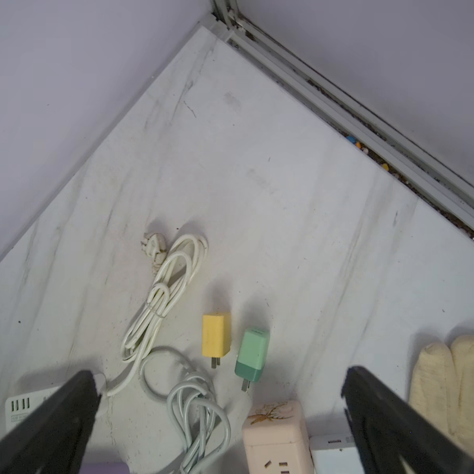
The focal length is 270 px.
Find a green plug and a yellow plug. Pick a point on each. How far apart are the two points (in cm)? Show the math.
Green plug: at (250, 362), depth ~ 28.5 cm
Yellow plug: at (216, 321), depth ~ 30.2 cm
Offset across the image ~ 5.2 cm
Depth offset = 30.2 - 28.5 = 1.7 cm
Straight-line distance = sqrt(offset across the image**2 + depth offset**2) = sqrt(5.2**2 + 1.7**2) = 5.5 cm
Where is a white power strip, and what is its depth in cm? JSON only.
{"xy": [331, 448], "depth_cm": 25.9}
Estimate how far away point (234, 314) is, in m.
0.339
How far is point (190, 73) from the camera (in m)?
0.424
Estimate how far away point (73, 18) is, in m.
0.350
